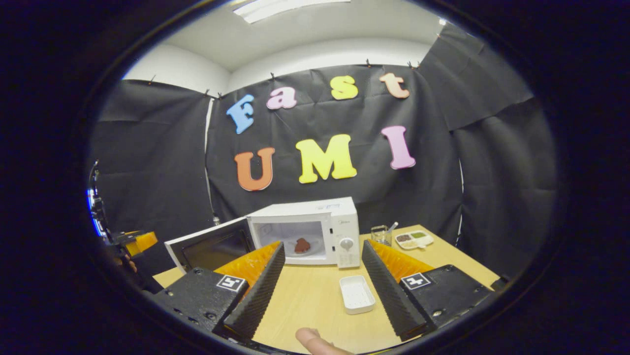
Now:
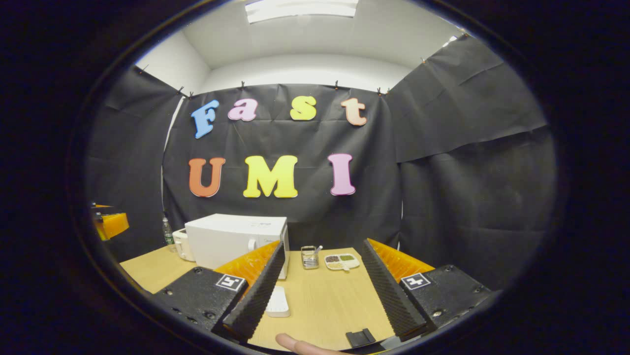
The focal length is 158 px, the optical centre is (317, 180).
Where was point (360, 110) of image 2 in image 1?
[400, 84]
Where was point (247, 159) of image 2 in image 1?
[298, 145]
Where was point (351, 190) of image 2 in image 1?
[412, 162]
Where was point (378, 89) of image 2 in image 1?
[408, 64]
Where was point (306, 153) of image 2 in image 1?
[358, 129]
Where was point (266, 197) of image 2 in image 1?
[324, 180]
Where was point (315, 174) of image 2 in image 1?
[371, 150]
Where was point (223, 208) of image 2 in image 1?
[279, 198]
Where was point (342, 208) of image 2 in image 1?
[403, 183]
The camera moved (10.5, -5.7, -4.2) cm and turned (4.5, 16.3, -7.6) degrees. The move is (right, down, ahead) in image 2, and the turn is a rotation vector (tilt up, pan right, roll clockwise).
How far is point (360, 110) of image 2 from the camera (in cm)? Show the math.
Same point in image 1: (400, 84)
Lens distortion: too large to triangulate
Estimated depth ≈ 113.8 cm
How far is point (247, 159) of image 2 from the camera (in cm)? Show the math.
Same point in image 1: (298, 145)
Lens distortion: too large to triangulate
Estimated depth ≈ 96.8 cm
